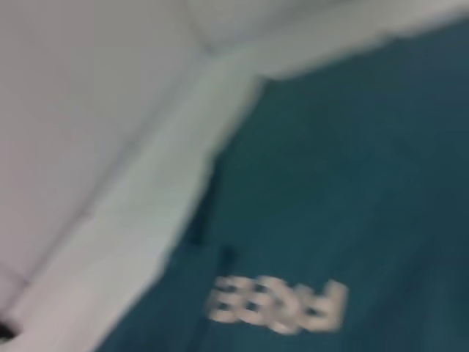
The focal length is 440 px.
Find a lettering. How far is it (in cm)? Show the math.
Location: (278, 302)
Edges: (275, 332), (279, 278)
Apparent size = sqrt((279 - 275)^2 + (332 - 278)^2) = 54 px
Real size ≈ 5.5 cm
Depth = focal length * real size / apparent size = 440 * 5.5 / 54 = 44.8 cm
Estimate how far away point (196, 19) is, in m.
1.213
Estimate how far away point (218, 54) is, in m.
1.109
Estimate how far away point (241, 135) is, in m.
0.725
